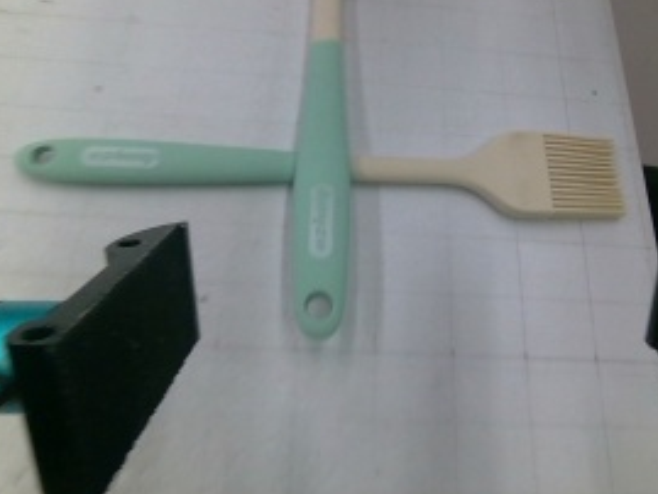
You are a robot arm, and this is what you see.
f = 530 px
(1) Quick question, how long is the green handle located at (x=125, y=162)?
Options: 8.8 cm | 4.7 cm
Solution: 8.8 cm
